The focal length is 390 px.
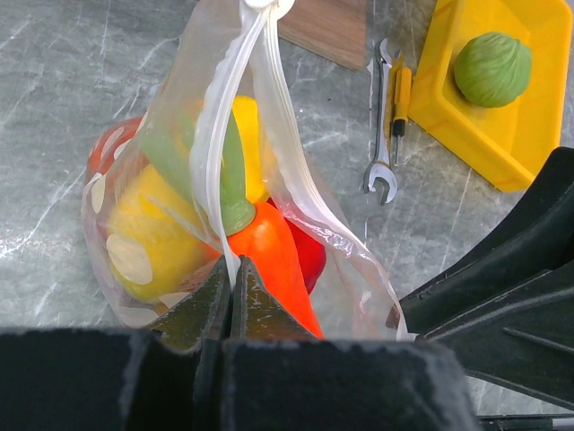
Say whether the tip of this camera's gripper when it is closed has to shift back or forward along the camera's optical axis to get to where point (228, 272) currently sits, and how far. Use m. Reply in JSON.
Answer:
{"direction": "back", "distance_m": 0.029}

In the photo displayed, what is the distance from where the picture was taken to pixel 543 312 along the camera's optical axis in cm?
16.0

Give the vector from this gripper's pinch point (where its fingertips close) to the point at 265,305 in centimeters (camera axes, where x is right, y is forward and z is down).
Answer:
(1.4, -5.4, 0.3)

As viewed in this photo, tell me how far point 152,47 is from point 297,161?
268mm

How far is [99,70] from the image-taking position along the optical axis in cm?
32.9

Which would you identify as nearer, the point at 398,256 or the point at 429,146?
the point at 398,256

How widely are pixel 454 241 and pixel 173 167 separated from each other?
469 mm

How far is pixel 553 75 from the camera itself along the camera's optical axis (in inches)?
25.46

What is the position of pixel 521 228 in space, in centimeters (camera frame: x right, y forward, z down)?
(10.7, 18.6, 0.6)

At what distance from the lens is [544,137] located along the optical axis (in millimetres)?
603

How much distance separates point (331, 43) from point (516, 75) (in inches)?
10.16

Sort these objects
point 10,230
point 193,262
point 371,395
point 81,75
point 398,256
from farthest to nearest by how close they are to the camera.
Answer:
point 398,256 → point 81,75 → point 10,230 → point 193,262 → point 371,395

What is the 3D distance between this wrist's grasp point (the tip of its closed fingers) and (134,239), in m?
0.063

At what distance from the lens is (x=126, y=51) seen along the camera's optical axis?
1.128ft

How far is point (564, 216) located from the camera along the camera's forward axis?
0.184 meters

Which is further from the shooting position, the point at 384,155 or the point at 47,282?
the point at 384,155

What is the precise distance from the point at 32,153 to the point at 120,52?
0.403 ft

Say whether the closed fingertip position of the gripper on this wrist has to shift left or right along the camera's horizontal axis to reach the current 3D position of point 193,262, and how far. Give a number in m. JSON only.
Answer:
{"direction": "left", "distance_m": 0.025}

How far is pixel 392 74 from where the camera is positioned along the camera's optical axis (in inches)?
20.54

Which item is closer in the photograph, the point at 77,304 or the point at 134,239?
the point at 134,239

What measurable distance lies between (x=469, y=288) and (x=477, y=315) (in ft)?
0.089

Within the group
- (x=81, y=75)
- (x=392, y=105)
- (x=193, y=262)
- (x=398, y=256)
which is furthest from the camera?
(x=392, y=105)

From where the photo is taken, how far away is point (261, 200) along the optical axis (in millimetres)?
181

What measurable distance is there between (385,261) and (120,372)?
1.490 ft

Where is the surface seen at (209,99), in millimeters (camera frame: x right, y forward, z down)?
(-27, 131, -40)

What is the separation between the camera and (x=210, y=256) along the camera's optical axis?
0.172 m

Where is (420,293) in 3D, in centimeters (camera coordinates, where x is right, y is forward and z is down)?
(6.0, 18.1, 3.5)
